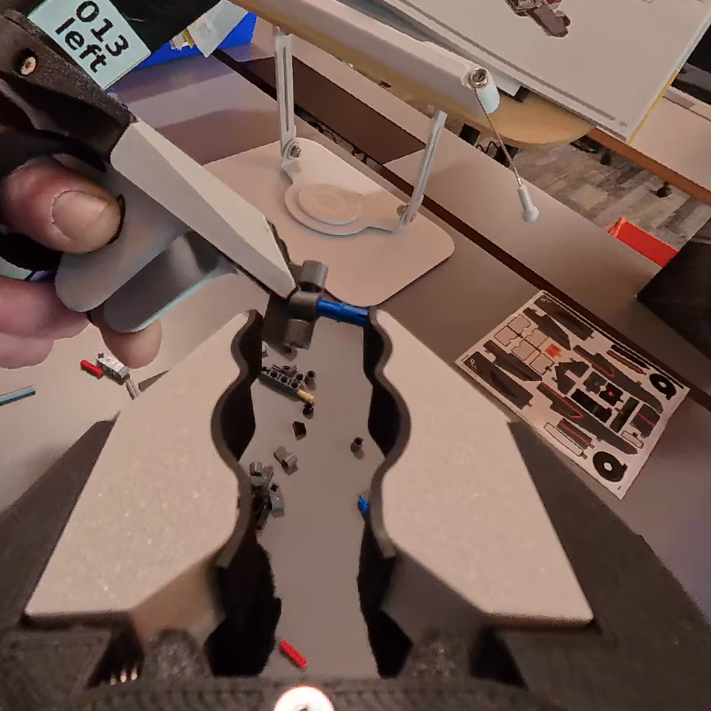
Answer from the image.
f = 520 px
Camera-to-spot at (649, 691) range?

~2.3 in.

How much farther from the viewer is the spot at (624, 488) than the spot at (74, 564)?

~12.7 in.

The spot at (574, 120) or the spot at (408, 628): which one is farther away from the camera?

The spot at (574, 120).

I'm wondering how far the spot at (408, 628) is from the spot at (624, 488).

~14.4 in.

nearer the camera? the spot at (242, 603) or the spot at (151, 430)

The spot at (151, 430).

